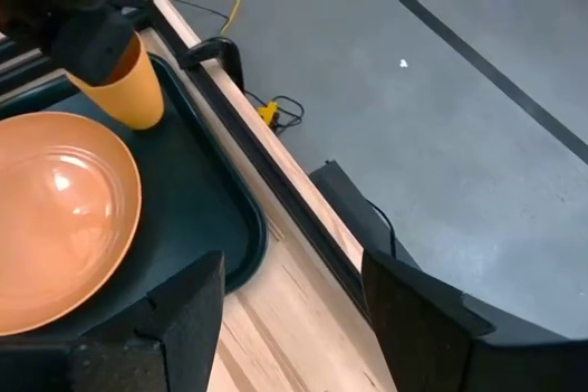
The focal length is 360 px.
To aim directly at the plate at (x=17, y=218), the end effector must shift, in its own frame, down.
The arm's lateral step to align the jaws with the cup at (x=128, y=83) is 5.7 inches left.
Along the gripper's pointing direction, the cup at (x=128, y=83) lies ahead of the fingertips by 11.1 inches.
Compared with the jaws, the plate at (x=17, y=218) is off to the left.
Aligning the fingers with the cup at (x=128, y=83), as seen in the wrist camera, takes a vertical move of 1.6 inches up.
